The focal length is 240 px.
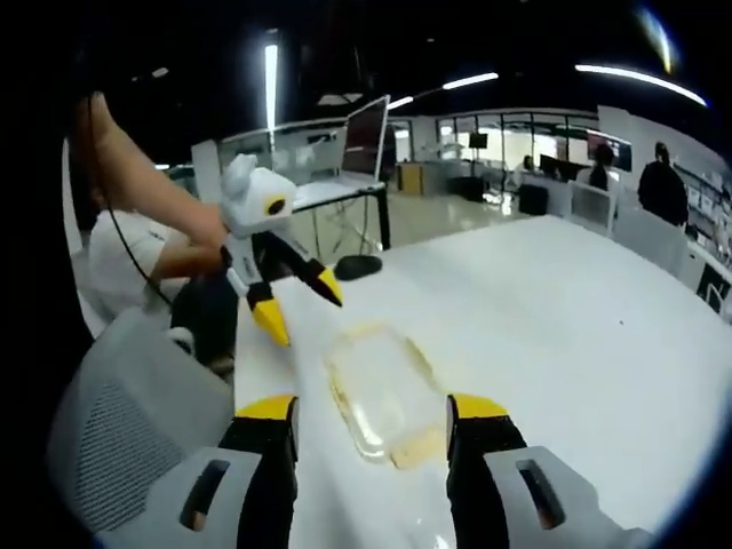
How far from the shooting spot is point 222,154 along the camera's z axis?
415.5cm

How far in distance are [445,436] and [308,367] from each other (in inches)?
7.22

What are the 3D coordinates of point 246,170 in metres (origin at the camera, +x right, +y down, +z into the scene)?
(-0.125, -0.112, 0.205)

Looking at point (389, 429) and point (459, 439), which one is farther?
point (389, 429)

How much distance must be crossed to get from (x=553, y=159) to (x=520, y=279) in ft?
15.521

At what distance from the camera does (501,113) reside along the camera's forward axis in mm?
3757

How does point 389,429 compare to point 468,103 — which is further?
point 468,103

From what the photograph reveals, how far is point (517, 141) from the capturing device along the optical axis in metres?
3.815

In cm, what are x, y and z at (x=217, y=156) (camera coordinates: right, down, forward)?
(-341.6, -281.7, 412.9)

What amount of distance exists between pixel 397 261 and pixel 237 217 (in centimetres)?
37.1

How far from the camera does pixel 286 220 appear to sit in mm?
268

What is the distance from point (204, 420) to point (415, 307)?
34.0cm

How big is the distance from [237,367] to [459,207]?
4.143m

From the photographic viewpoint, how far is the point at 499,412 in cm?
7.6

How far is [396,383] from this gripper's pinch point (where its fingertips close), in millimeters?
144

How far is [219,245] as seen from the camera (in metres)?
0.238

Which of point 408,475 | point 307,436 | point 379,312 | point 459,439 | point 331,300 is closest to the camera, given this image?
point 459,439

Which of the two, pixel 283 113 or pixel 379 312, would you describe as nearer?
pixel 379 312

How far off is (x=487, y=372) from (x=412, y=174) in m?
4.866

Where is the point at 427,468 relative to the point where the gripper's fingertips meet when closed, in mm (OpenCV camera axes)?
(40, 112, 37)

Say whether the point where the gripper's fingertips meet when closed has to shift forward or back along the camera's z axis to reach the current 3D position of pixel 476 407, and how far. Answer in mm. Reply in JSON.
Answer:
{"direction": "back", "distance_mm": 43}

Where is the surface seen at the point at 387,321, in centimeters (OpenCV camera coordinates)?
(2.6, 6.0, 35.6)

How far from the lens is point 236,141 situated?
161.12 inches

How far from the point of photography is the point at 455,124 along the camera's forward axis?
14.700ft

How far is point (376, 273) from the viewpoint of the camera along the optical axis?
0.490 metres

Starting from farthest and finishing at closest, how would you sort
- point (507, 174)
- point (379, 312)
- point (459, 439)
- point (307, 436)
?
point (507, 174)
point (379, 312)
point (307, 436)
point (459, 439)

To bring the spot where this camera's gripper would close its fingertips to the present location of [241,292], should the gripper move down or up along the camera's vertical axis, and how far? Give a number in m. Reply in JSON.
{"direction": "up", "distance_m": 0.044}
